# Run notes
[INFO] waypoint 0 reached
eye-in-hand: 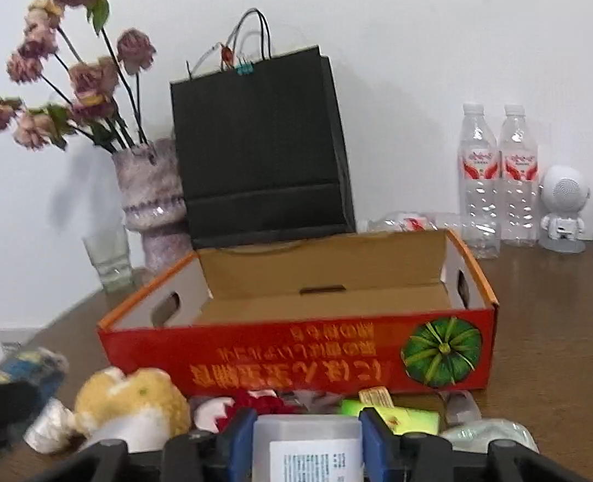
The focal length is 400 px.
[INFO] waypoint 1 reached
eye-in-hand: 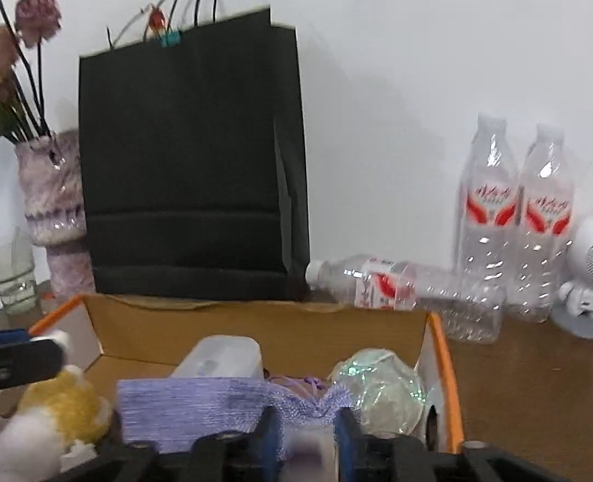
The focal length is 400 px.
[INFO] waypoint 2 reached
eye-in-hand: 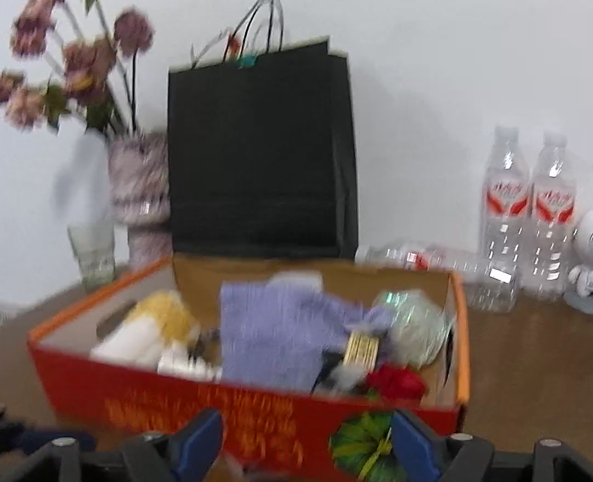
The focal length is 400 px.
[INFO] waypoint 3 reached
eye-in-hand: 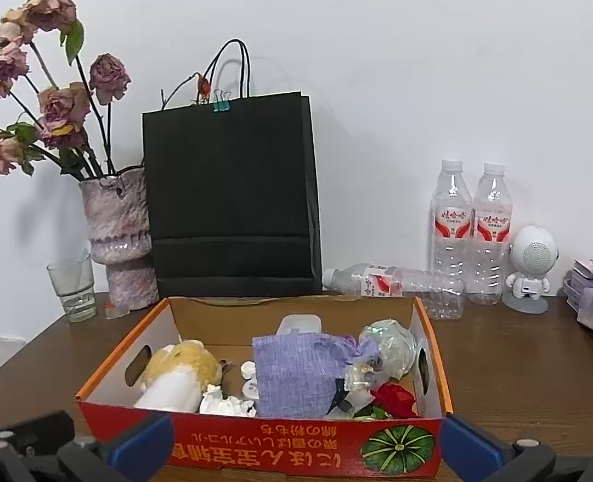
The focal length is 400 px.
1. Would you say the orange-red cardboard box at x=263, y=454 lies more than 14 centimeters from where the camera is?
Yes
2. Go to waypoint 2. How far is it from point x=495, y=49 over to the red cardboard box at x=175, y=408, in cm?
56.7
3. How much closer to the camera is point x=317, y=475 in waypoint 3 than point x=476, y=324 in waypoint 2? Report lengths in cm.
11.6
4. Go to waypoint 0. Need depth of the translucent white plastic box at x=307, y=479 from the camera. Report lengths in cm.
10.2
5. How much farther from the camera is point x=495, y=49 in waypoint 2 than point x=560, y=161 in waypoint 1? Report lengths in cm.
10.6
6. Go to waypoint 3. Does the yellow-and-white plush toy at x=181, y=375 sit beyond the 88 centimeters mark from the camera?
No
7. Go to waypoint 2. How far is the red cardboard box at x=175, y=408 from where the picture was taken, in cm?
23.1
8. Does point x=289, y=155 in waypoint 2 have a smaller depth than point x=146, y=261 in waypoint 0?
Yes
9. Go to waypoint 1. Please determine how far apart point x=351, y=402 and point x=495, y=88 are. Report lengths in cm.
38.1
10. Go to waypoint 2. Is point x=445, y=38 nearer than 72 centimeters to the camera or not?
Yes
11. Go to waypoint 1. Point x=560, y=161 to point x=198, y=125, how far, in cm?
37.7
